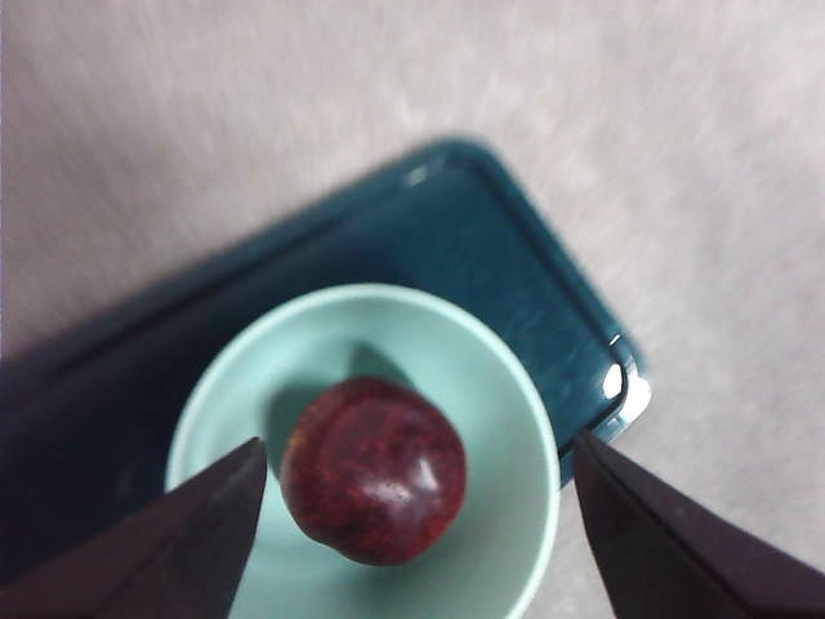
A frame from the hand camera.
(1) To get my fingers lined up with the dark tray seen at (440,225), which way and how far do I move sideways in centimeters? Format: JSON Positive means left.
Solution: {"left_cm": -0.8}
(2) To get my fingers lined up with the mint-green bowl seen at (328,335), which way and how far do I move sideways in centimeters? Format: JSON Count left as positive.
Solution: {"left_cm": 3.8}
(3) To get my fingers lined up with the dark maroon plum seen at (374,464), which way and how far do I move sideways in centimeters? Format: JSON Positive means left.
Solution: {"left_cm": 1.6}
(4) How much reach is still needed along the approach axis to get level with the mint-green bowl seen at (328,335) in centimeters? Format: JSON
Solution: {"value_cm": 10.7}
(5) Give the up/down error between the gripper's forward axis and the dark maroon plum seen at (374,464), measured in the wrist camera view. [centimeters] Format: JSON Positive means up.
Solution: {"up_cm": -3.6}
